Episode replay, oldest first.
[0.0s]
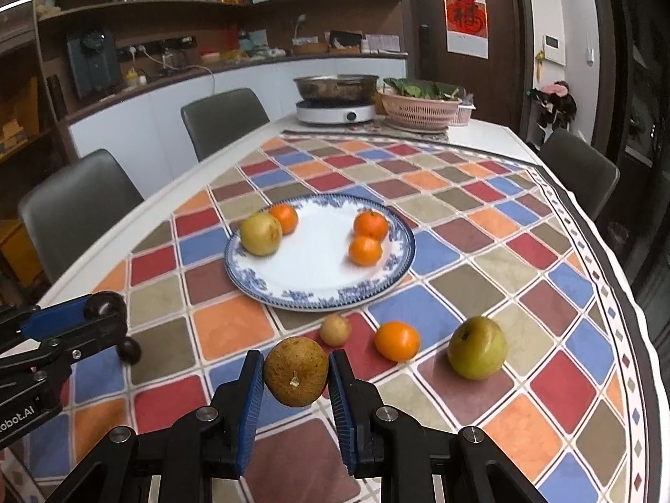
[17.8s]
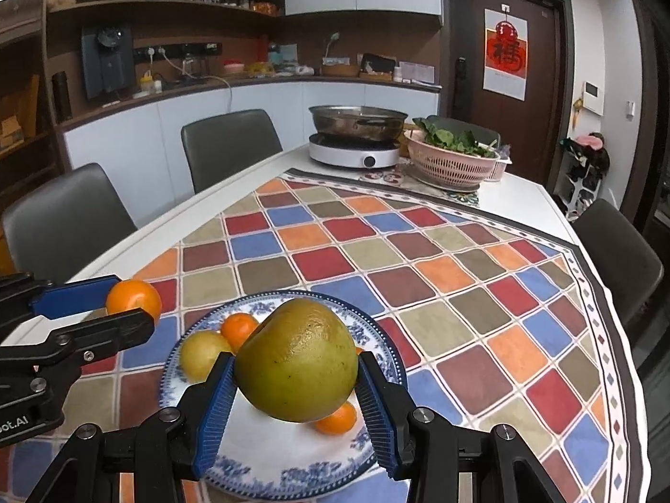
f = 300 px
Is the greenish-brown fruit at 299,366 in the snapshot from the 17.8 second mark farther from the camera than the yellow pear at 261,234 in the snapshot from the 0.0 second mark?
No
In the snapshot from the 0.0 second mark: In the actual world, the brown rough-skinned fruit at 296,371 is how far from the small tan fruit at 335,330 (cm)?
12.7
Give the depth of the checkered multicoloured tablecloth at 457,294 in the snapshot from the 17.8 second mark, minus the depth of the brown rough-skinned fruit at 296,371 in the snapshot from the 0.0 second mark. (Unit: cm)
22.7
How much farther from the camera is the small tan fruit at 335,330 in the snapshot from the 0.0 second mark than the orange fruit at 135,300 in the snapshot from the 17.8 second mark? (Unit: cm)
9.4
